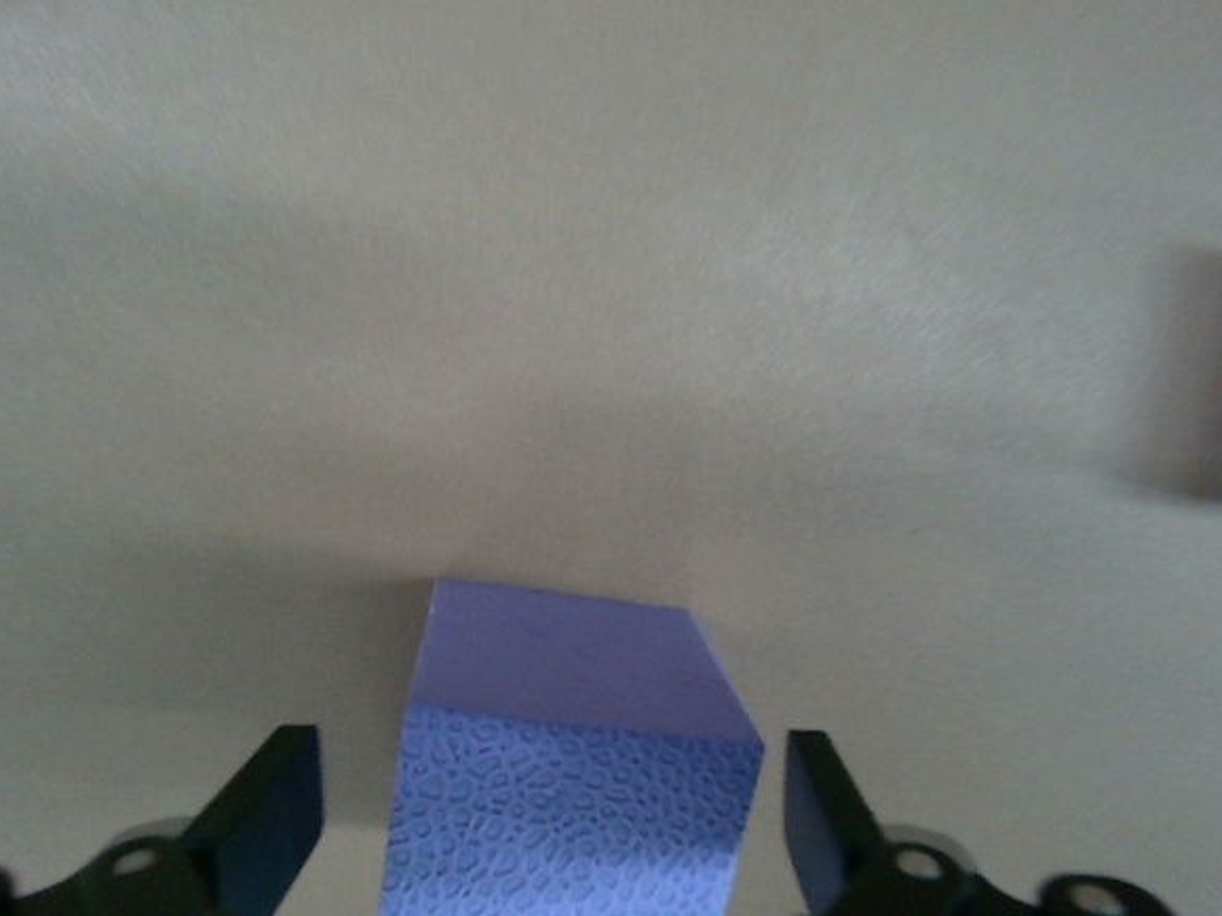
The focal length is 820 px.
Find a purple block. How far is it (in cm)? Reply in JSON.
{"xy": [566, 788], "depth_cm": 13.2}
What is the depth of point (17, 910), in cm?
10.2
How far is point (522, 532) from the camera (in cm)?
18.4
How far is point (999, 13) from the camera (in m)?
0.171
